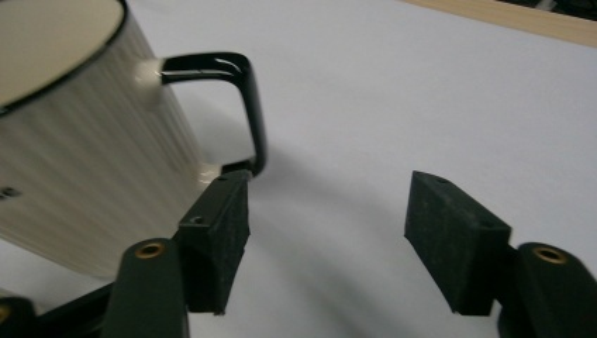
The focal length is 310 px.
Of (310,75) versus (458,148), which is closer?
(458,148)

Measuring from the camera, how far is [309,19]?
0.906 feet

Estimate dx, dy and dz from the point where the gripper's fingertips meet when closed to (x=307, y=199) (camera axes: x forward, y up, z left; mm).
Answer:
(50, -10, 4)

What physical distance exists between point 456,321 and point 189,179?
12.7cm

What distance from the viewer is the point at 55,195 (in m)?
0.093

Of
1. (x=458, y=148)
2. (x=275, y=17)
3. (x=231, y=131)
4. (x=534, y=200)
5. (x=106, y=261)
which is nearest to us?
(x=106, y=261)

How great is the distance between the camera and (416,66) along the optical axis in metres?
0.220

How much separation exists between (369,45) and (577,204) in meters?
0.169

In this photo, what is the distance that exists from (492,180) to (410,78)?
0.302 feet

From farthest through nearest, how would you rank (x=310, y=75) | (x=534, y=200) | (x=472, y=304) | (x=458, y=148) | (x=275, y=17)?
(x=275, y=17) > (x=310, y=75) > (x=458, y=148) > (x=534, y=200) > (x=472, y=304)

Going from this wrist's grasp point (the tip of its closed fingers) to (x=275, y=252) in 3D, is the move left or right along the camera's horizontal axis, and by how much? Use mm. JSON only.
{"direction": "left", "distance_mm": 20}

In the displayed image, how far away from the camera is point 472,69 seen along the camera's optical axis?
213mm

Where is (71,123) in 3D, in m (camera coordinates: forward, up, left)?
(0.084, 0.013, 0.063)

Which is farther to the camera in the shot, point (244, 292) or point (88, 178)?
point (244, 292)

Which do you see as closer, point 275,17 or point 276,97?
point 276,97

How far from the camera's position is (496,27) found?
0.791 feet

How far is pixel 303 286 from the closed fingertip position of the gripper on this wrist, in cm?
5.2

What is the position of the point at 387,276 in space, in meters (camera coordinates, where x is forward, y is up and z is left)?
(0.135, -0.048, -0.039)

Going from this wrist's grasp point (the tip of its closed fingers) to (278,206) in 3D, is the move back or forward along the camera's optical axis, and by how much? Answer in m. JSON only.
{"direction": "forward", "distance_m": 0.050}

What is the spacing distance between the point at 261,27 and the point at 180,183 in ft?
0.646

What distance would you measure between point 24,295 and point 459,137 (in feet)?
0.789

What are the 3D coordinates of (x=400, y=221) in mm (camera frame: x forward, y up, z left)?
(150, -26, -50)

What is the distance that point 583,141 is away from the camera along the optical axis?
0.167m

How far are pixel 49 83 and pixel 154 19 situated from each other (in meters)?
0.278

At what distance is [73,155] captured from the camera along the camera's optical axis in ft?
0.291

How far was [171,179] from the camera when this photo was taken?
0.125 m

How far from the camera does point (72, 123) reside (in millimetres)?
84
